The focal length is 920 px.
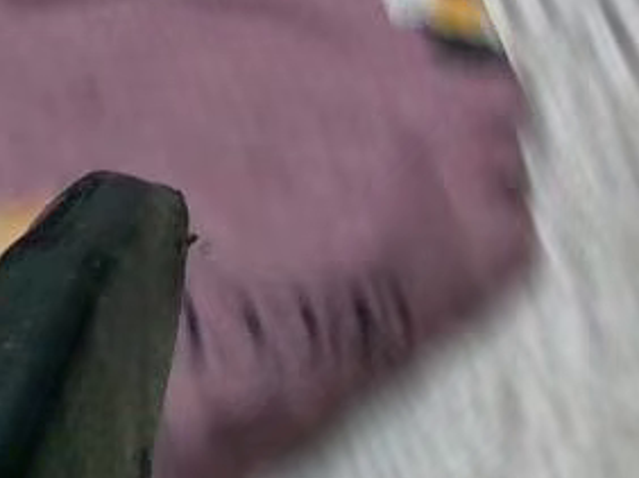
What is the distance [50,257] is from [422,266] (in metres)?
0.299

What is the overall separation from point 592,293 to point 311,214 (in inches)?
5.21

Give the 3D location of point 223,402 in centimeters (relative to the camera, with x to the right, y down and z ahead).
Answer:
(-3.2, 5.4, 31.9)

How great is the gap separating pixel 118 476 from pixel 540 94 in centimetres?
47.3

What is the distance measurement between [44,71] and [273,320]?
0.965 feet

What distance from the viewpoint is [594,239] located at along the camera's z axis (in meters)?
0.427

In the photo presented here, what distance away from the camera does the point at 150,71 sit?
54.1 cm

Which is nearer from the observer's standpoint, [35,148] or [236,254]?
[236,254]

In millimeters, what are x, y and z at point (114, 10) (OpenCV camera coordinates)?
(-134, -151, 604)

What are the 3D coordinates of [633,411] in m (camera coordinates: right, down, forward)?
(0.120, 0.066, 0.355)

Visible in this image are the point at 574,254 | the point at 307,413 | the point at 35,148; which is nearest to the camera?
the point at 307,413

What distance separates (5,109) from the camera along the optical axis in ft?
1.723

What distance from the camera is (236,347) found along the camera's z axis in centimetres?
32.7

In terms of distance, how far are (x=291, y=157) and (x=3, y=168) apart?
18.1 centimetres

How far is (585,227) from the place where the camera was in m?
0.433

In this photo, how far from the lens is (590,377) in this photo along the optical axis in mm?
369

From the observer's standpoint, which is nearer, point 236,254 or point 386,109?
point 236,254

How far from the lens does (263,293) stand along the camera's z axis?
0.337 metres

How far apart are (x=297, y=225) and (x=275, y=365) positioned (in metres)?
0.057

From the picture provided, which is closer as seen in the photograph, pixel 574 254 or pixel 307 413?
pixel 307 413

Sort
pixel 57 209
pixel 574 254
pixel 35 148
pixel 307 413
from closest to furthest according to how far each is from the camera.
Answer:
1. pixel 57 209
2. pixel 307 413
3. pixel 574 254
4. pixel 35 148

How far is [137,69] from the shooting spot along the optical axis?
21.45 inches

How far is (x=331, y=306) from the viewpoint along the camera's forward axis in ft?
1.122
